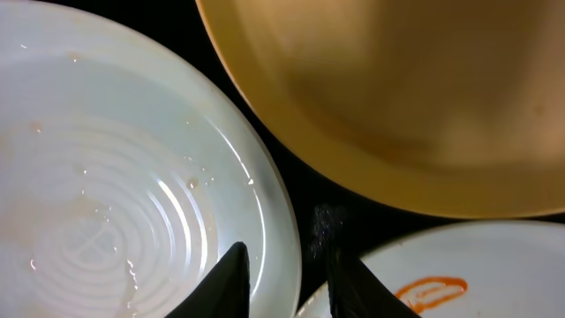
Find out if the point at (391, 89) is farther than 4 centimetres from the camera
yes
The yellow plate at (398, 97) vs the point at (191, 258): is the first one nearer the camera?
yes
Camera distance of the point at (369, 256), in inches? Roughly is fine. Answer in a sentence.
The range from the camera to the point at (369, 256) is 5 inches.
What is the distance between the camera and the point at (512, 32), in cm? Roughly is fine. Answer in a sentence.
The point at (512, 32) has a depth from the camera of 10 centimetres.
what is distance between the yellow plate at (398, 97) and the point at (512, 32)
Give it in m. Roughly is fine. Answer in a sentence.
Taking depth into account, the yellow plate at (398, 97) and the point at (512, 32) are 0.04 metres apart.
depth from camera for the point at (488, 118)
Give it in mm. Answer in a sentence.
In camera coordinates, the point at (488, 118) has a depth of 106 millimetres.
